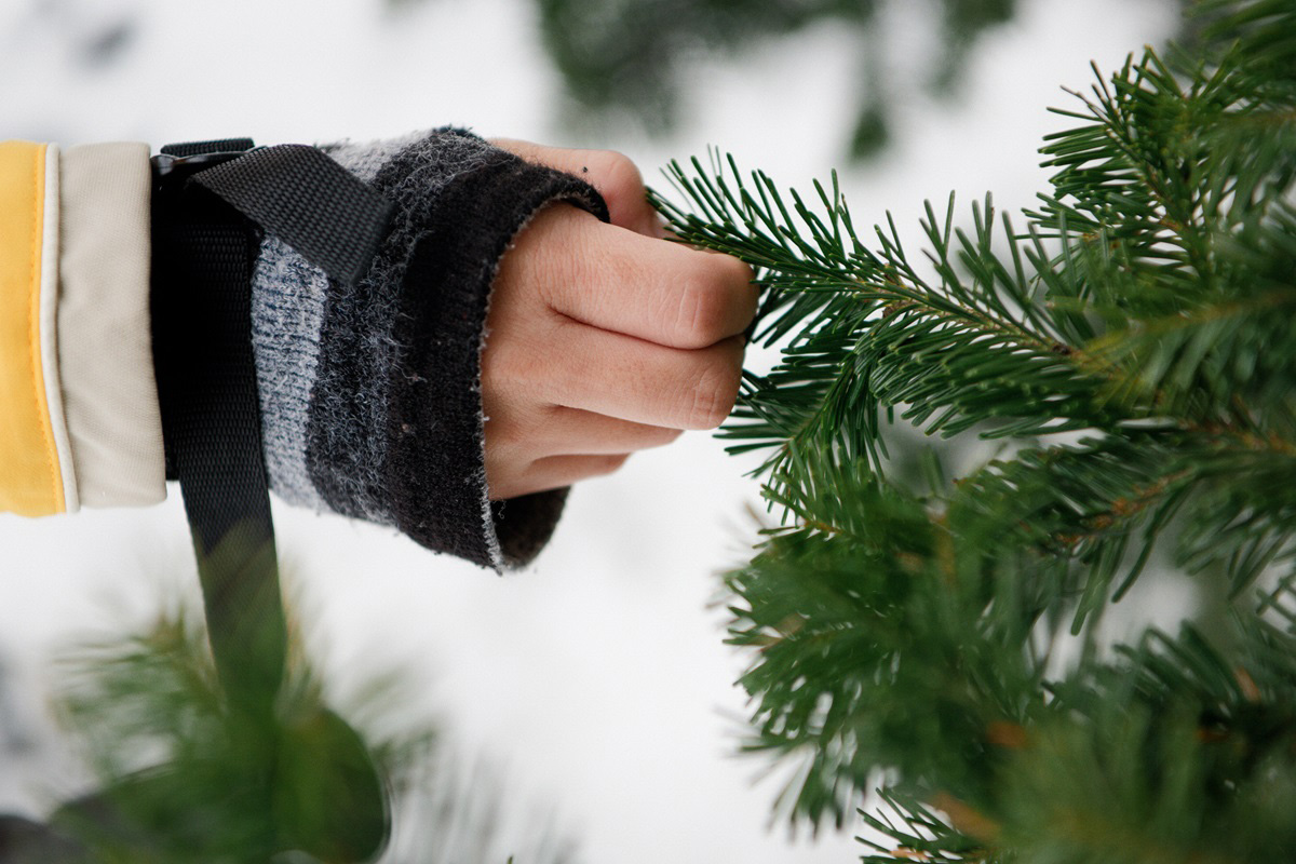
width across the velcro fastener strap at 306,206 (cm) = 2.3
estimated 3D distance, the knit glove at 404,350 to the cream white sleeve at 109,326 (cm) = 7.9
